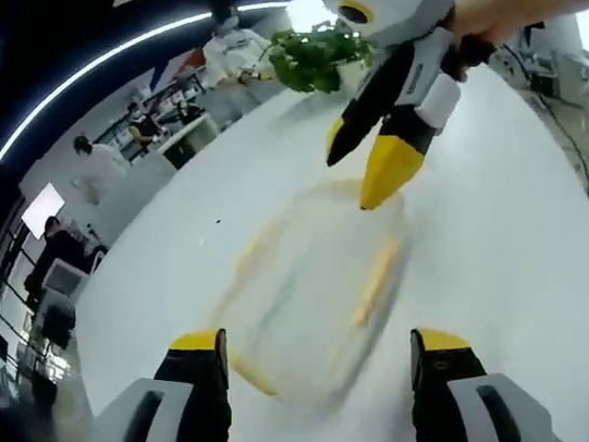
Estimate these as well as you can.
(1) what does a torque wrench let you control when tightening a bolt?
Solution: How much torque is applied
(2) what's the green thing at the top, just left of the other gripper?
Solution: A leafy plant
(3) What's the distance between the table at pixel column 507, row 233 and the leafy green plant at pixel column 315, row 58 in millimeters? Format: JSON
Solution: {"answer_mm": 626}
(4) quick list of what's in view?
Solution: White table, clear yellow-edged item, yellow-tipped grippers, plant, people, desks, monitor
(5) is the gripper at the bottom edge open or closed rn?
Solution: It's open, with a wide gap between the two fingers.
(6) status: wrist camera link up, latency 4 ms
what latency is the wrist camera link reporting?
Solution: The wrist camera link latency is 4 ms.
